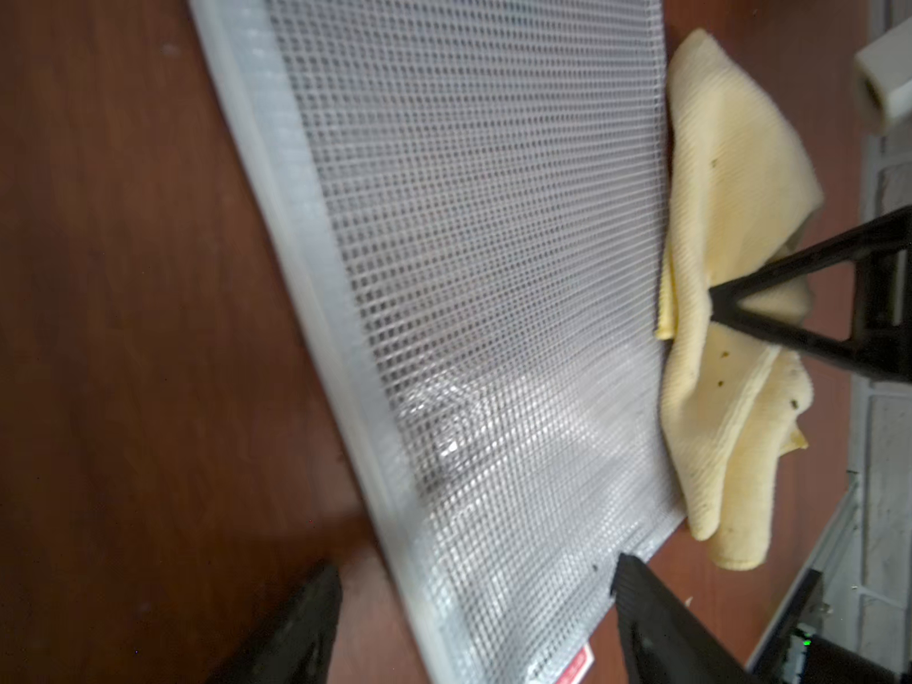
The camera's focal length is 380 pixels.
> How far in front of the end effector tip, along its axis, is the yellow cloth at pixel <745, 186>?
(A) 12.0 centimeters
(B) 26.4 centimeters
A
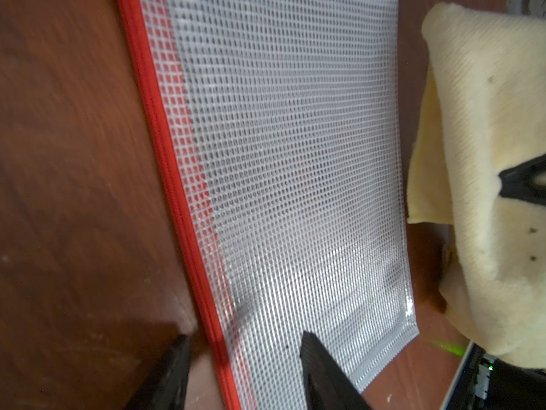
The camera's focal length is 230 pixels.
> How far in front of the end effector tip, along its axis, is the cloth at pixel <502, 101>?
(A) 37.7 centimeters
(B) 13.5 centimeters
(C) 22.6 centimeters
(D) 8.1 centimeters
D
